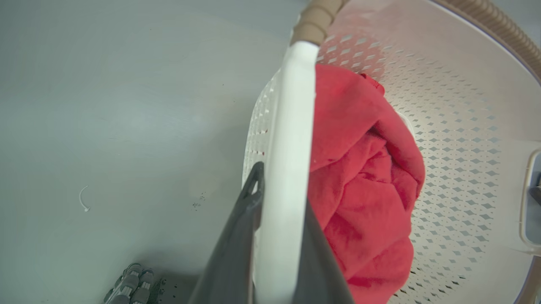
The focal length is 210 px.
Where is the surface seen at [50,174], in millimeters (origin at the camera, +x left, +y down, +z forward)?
(339, 20, 299)

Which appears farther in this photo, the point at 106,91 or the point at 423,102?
the point at 106,91

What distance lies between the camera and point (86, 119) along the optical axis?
310 millimetres

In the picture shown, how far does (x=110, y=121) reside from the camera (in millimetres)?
321

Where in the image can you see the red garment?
(363,177)

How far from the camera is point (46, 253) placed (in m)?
0.306

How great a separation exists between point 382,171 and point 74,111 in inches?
16.72

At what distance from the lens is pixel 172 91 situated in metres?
0.351

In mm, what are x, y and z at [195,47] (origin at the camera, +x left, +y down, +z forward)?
(133, -201, 356)

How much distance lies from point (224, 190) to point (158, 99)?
197 mm

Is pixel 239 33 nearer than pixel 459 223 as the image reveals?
No

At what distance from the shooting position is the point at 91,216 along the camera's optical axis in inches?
12.66

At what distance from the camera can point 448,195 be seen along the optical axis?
9.63 inches

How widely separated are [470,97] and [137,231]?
49.1 centimetres

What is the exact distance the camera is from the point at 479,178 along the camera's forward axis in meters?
0.222

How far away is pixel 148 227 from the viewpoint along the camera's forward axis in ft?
1.153

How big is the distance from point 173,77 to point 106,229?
280 millimetres

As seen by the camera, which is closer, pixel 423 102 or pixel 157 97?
pixel 423 102
